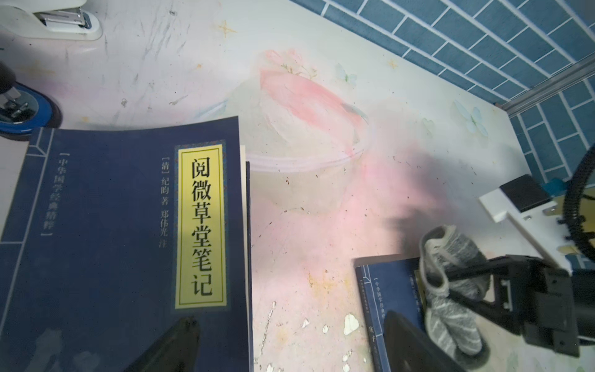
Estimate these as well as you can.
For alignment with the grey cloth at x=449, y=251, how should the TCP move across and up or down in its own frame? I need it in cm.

right: 19.0 centimeters, then down: 7.8 centimeters

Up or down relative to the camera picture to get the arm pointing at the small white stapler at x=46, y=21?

up

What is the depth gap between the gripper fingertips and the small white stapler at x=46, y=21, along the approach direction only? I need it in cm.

approximately 16.3 centimeters

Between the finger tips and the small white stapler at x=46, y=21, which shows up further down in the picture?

the finger tips

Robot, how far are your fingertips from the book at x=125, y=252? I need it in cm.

approximately 10.5 centimeters

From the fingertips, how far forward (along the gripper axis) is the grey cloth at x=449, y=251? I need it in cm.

approximately 13.4 centimeters

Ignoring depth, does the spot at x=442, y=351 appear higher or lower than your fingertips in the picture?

lower

